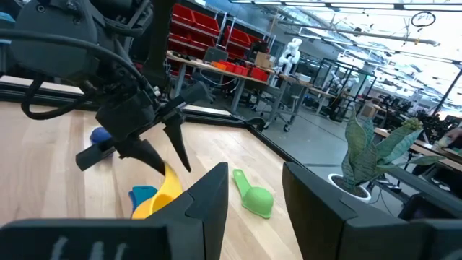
Q1. How far must the end effector move forward until its tips are level with the green cup seen at (255,195)?
A1. 27.5 cm.

Q2. Homework: given the wrist camera view, must the robot's hand move up or down to point directly at the green cup seen at (255,195)?
A2. Down.

Q3. How much lateral travel brings the tool tip in line with the green cup seen at (255,195)?
A3. Right by 3.4 cm.

